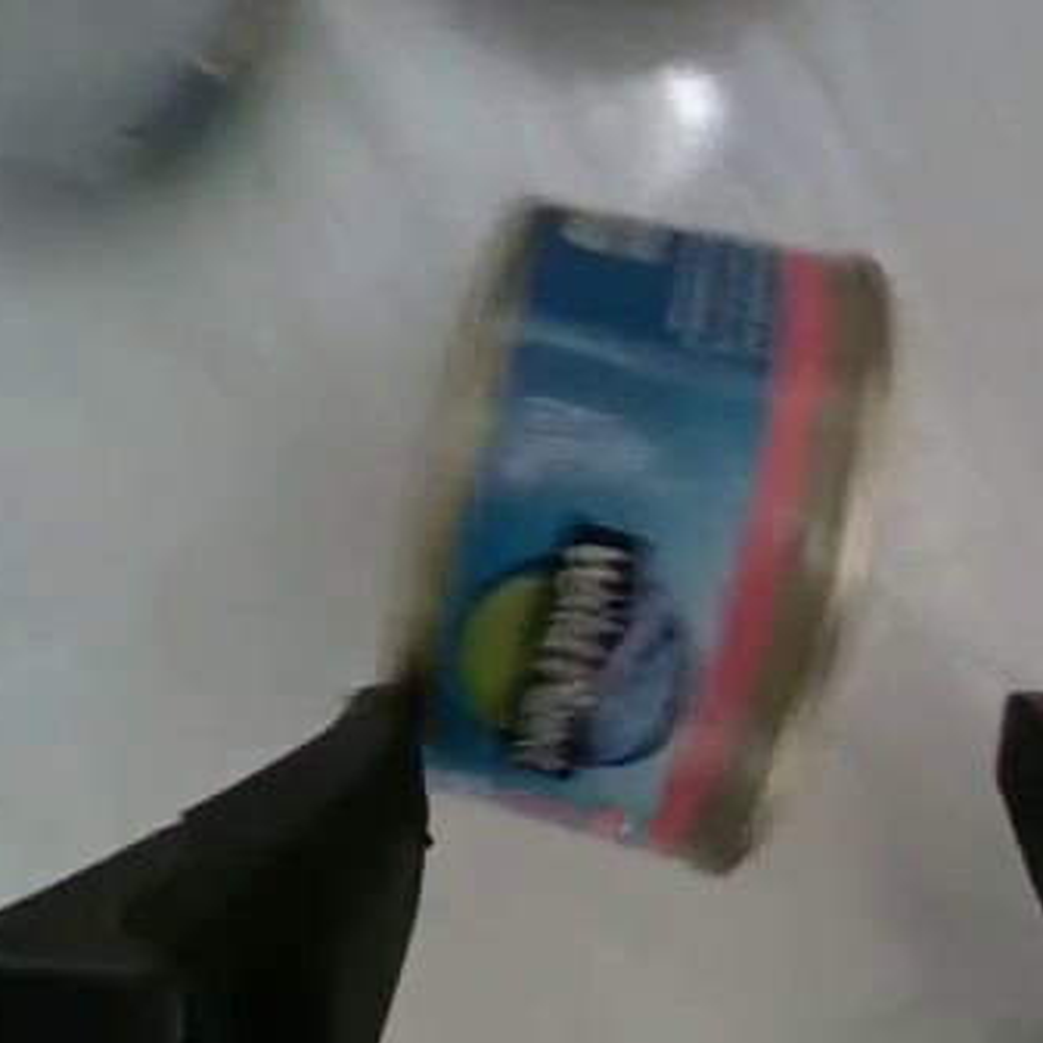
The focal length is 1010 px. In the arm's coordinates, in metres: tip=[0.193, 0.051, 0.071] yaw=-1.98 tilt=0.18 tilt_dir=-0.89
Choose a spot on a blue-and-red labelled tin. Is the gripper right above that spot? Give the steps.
Blue-and-red labelled tin: at (668, 398)
Going straight down, the gripper lands at: (737, 735)
Error right in the picture ≈ -0.008 m
Error up in the picture ≈ 0.036 m
Picture right, in the arm's axes = (cos(yaw), sin(yaw)) = (cos(-1.98), sin(-1.98)) = (-0.398, -0.917)
Picture up, in the arm's axes = (-sin(yaw), cos(yaw)) = (0.917, -0.398)
Move = error right × picture right + error up × picture up = -0.008 × (-0.398, -0.917) + 0.036 × (0.917, -0.398) = (0.036, -0.007) m
Target = tip + move = (0.193, 0.051) + (0.036, -0.007) = (0.229, 0.044) m
Length of the move = √(0.036² + (-0.007)²) = 0.037 m
Lined up (within 0.02 m)? 0.037 ≥ 0.02, so no
